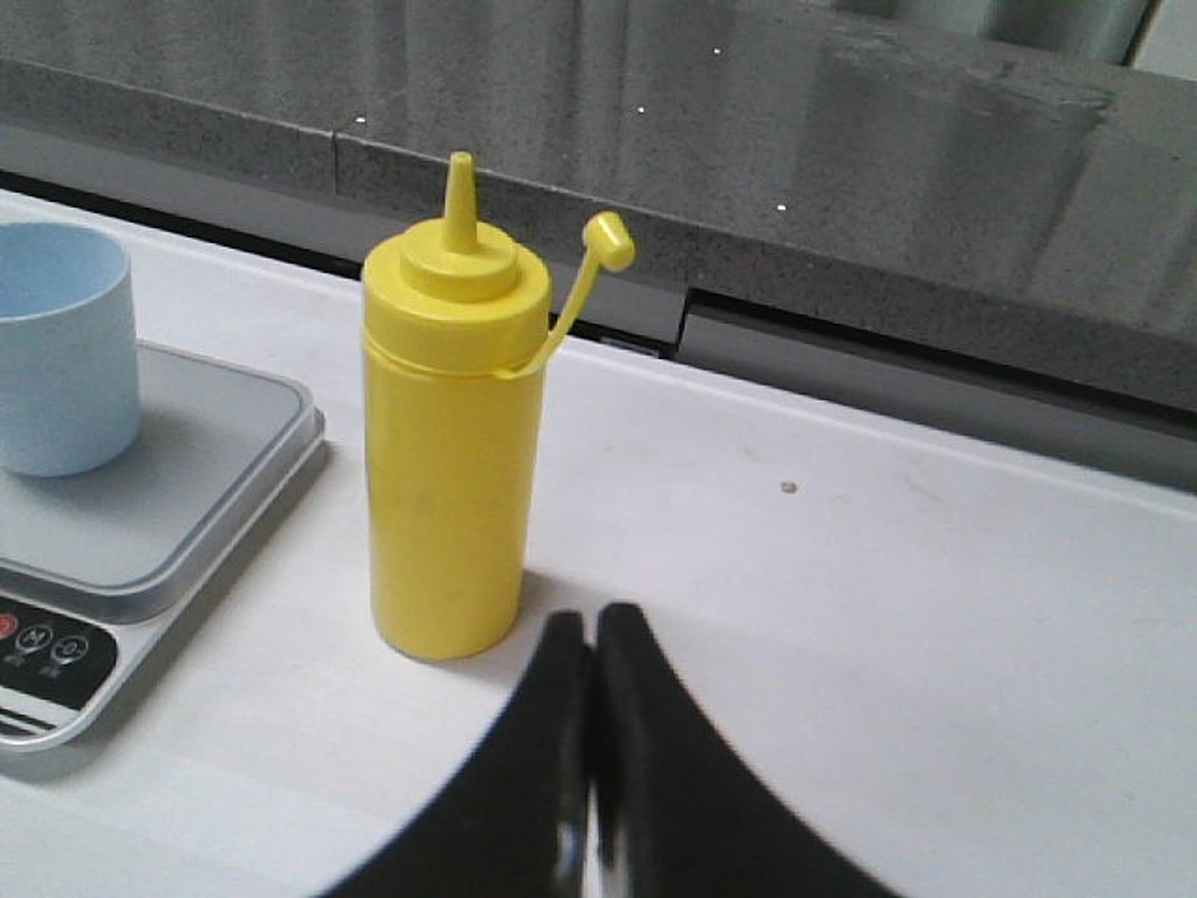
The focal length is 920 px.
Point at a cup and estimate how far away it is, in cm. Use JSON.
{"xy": [68, 341], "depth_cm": 33.8}
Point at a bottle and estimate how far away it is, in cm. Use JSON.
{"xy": [459, 345], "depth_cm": 28.5}
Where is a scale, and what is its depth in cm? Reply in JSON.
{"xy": [109, 547], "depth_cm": 35.9}
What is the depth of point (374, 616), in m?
0.377
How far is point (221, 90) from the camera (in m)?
0.582
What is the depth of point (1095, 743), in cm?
38.5
